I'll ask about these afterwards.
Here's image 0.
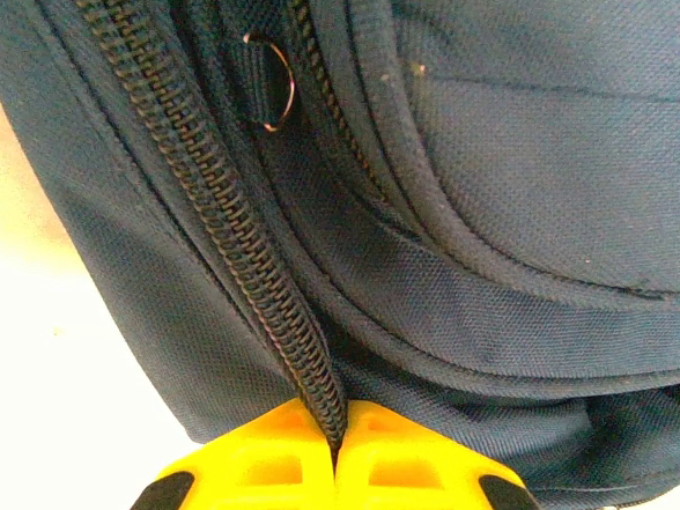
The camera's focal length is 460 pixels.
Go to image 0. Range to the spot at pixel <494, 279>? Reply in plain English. It's about 3.2 inches away.
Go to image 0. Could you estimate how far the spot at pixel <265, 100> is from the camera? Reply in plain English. I'd estimate 3.0 inches.
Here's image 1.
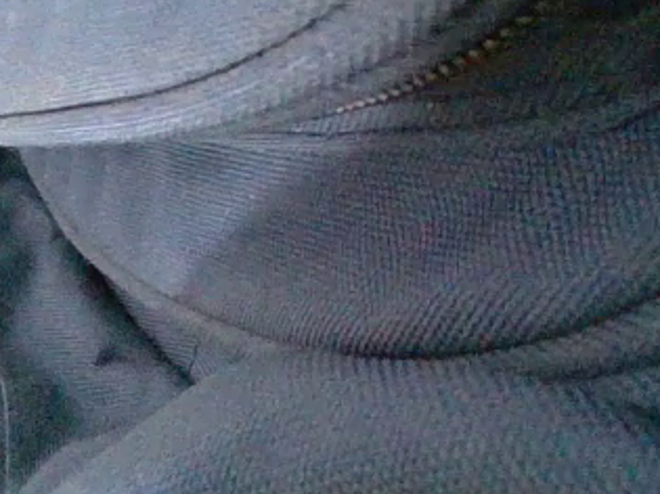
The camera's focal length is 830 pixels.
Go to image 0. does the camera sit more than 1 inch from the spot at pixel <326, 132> Yes.
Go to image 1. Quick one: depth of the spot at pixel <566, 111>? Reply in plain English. 2.8 inches from the camera.
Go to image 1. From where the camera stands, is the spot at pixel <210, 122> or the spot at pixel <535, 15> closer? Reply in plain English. Should be the spot at pixel <535, 15>.
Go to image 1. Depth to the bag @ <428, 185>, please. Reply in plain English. I'd estimate 3.3 inches.
